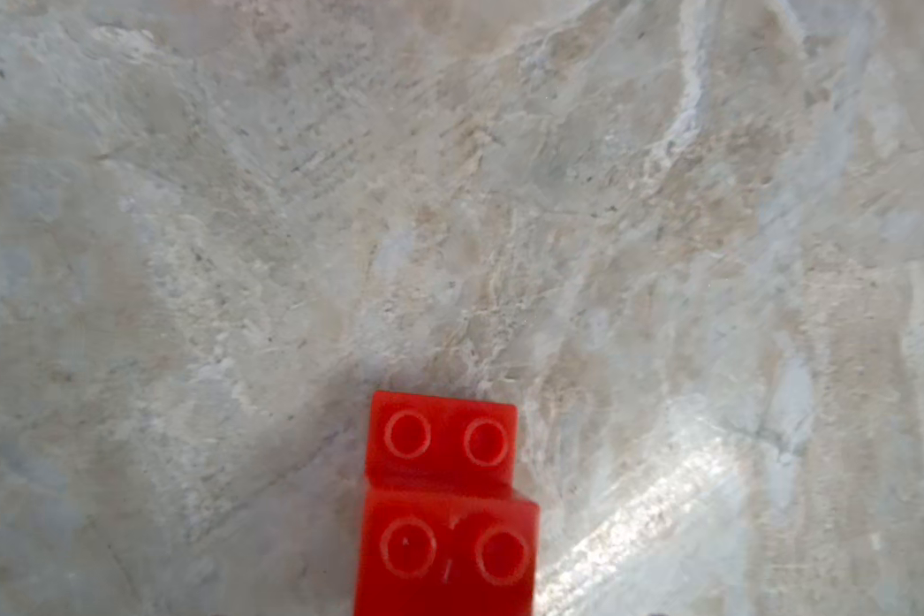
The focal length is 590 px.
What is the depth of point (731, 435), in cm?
15.2
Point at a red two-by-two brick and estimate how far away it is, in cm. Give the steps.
Location: (444, 597)
Opposite edges: (362, 541), (535, 556)
Size in the image = sqrt((535 - 362)^2 + (556 - 541)^2) = 174 px
Physical size ≈ 3.0 cm
Distance from the camera = focal length * physical size / size in the image = 590 * 3.0 / 174 = 10.2 cm
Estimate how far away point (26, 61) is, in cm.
13.9
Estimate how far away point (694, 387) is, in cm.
15.2
